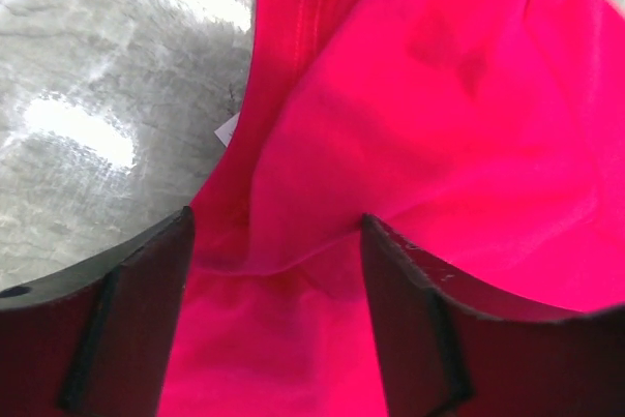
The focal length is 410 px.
What distance lies between the fabric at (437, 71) and the tips of the gripper (millimetres)?

about 96 mm

